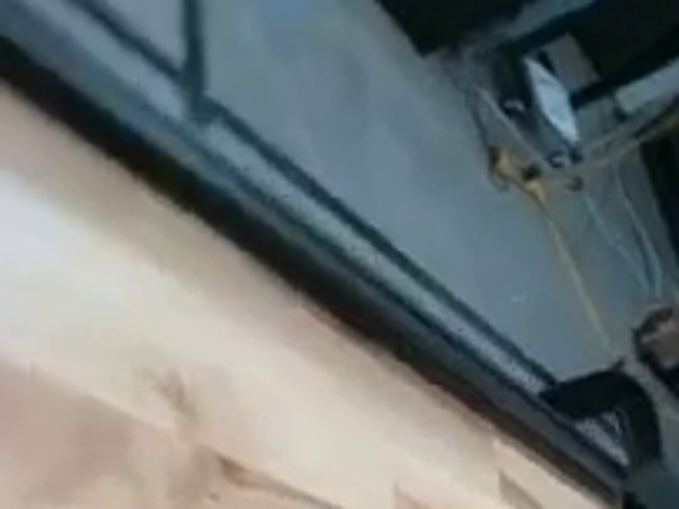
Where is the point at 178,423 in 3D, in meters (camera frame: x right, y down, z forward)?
(-0.050, 0.055, 0.357)

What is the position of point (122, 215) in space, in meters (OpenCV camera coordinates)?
(-0.070, -0.011, 0.381)

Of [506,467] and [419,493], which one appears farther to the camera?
[506,467]

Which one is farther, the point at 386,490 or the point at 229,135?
the point at 229,135

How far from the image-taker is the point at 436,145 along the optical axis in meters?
3.555

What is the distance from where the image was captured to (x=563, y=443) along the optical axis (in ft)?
2.102

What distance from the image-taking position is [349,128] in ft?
9.932

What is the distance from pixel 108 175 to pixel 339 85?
2.734m

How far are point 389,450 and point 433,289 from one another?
2.574m

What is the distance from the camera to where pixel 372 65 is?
338.4 cm

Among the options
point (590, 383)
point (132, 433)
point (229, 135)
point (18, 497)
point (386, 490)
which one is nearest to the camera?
point (18, 497)

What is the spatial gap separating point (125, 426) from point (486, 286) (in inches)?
122.96

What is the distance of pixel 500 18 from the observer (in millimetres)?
3644

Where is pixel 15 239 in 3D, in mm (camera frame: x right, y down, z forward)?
(-91, -3, 333)

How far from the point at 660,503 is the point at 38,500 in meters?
0.166

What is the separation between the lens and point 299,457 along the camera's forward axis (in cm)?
40.7

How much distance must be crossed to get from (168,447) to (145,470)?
1.5 centimetres

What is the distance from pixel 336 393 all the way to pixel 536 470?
20.8 cm

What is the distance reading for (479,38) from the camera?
3961mm

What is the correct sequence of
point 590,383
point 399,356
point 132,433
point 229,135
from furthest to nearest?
point 229,135, point 590,383, point 399,356, point 132,433

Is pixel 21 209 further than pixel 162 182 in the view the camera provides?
No

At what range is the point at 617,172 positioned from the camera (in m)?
5.008

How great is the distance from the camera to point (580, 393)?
0.742 metres
